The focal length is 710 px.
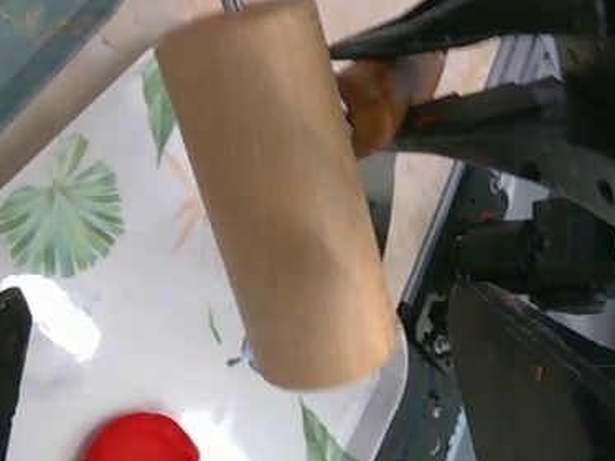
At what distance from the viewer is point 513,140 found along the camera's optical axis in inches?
8.70

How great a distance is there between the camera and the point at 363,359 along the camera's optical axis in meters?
0.184

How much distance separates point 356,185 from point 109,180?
21.3cm

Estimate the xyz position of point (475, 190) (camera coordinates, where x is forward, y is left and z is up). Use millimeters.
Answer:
(646, -147, 36)

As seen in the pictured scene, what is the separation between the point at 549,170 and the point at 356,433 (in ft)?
1.103

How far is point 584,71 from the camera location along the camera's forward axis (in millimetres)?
225

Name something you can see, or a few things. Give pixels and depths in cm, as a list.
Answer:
- roller (281, 193): 16.9 cm

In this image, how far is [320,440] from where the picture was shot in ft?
1.565

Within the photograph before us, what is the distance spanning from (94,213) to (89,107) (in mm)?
53

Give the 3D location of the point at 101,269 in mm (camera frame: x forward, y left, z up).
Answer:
(354, 105, -20)

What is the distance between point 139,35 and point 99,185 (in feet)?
0.303

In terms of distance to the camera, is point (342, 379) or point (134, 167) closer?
point (342, 379)

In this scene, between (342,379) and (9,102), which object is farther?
(9,102)

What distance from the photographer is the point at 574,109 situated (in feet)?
0.729

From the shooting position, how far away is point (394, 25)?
0.251 meters

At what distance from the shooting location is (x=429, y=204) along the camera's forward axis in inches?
23.91

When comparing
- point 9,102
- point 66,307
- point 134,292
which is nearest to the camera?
point 9,102

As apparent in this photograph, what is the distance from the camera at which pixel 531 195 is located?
0.716 m
